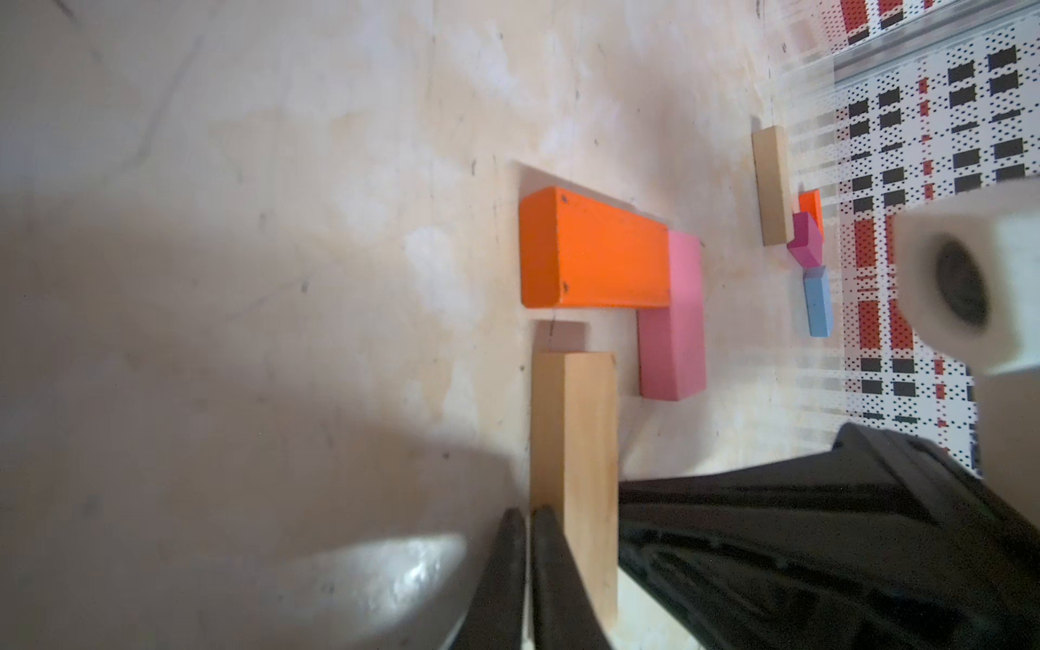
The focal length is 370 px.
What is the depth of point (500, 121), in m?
0.10
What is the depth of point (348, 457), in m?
0.07
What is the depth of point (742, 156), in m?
0.24
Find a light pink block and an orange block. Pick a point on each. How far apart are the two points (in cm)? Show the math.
Light pink block: pixel (673, 371), depth ~ 13.5 cm
Orange block: pixel (593, 251), depth ~ 10.2 cm
Offset across the image ~ 5.0 cm
Depth offset = 13.5 - 10.2 = 3.3 cm
Straight-line distance = sqrt(offset across the image**2 + depth offset**2) = sqrt(5.0**2 + 3.3**2) = 6.0 cm
